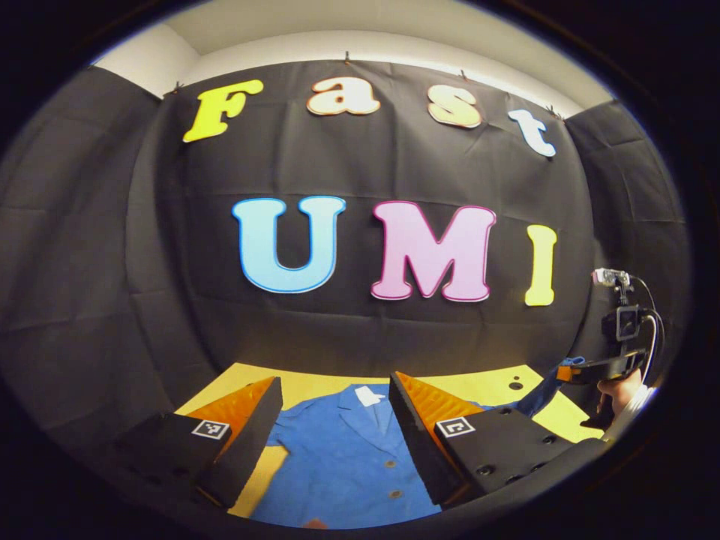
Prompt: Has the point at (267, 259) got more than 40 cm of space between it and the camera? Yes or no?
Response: Yes

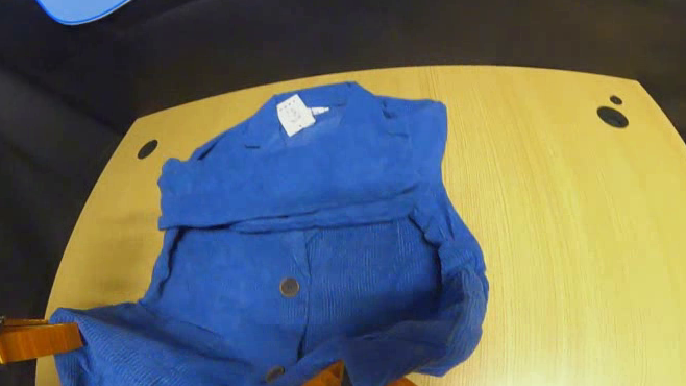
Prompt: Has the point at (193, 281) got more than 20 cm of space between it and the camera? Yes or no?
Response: Yes

